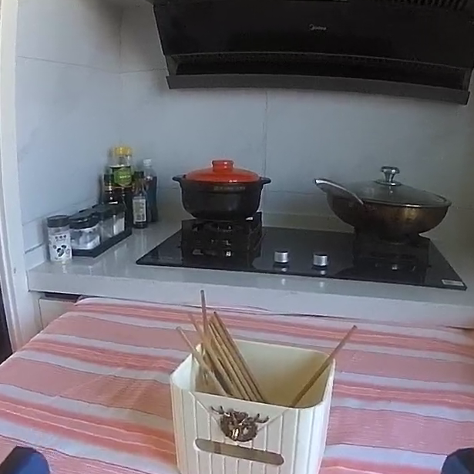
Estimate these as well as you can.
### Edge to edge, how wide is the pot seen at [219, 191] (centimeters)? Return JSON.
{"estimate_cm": 20.2}

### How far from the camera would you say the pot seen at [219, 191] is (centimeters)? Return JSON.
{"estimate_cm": 112.7}

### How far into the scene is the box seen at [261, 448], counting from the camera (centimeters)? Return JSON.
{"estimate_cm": 46.6}

